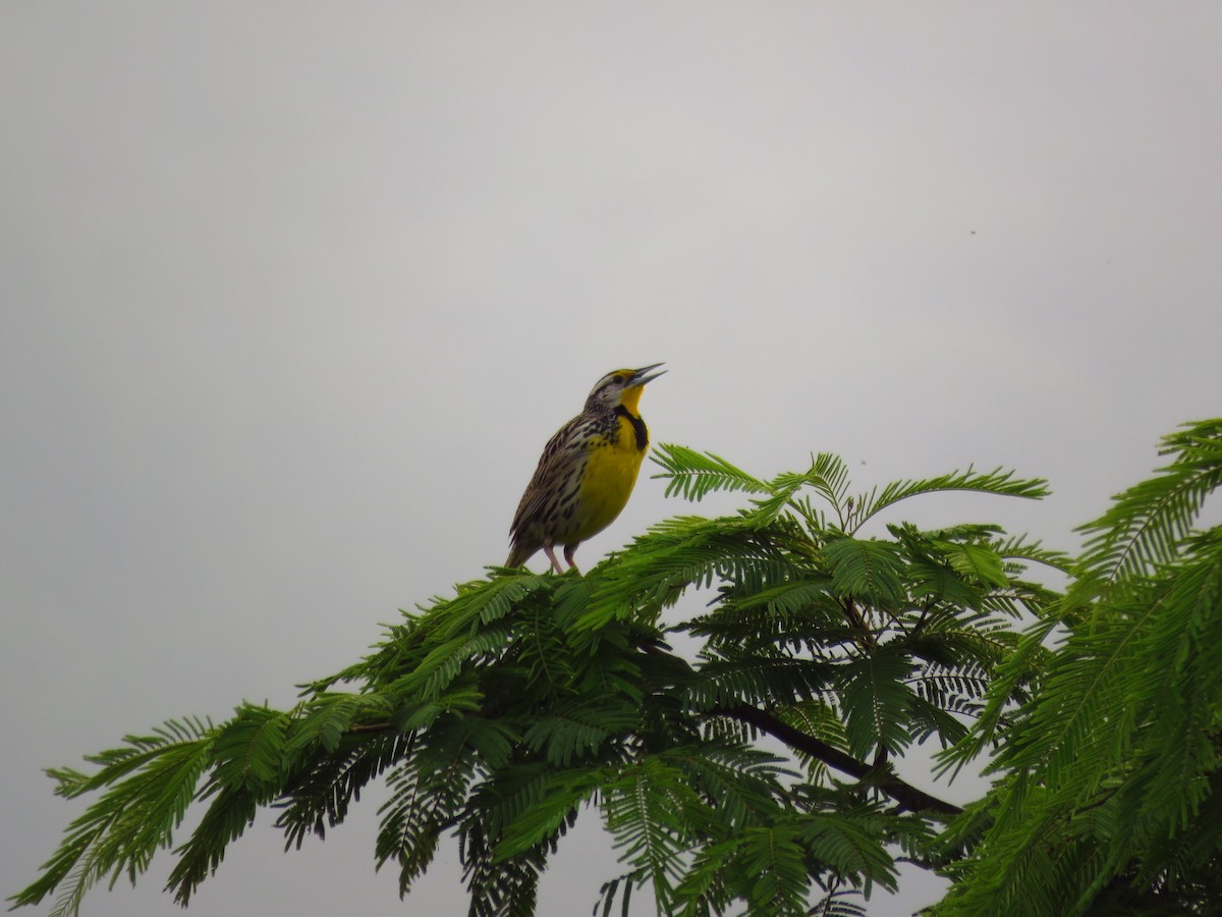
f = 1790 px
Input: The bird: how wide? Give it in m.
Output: About 0.07 m
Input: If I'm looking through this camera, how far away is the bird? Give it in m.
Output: About 1.30 m
